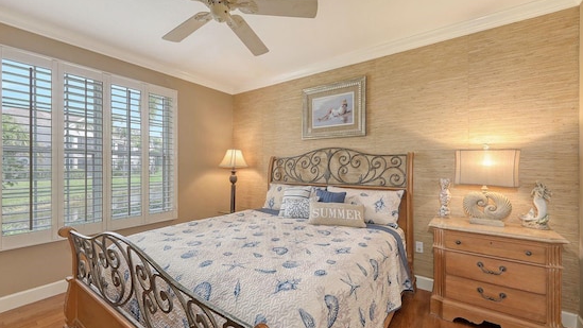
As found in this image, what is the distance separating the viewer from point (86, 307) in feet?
5.66

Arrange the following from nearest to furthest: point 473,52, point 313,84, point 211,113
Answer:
point 473,52, point 313,84, point 211,113

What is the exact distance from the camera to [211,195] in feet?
13.6

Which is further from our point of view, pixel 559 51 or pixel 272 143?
pixel 272 143

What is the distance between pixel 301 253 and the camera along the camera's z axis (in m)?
1.64

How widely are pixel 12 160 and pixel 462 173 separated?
13.3 feet

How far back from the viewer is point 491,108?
2.28 m

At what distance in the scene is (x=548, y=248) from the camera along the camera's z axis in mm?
1695

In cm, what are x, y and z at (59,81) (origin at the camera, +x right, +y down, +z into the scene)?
(-234, -84, 265)

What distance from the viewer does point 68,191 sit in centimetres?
268

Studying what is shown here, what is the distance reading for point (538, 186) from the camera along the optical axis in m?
1.93

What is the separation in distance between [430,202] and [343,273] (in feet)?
5.50

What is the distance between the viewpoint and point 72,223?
2.70 meters

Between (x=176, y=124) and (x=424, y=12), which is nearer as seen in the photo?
(x=424, y=12)

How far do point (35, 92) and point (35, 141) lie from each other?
0.47 m

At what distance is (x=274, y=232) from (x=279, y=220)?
1.63 ft

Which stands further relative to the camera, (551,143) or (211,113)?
(211,113)

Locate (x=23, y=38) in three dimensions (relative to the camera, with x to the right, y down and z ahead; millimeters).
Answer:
(-2534, -1188, 2495)

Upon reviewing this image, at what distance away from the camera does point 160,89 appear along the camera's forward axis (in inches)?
137

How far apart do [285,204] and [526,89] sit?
252 centimetres

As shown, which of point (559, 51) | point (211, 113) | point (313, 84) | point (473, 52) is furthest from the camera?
point (211, 113)

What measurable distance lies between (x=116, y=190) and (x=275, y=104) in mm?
2378

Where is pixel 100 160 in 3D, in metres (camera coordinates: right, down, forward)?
(-2.16, -0.03, 2.92)
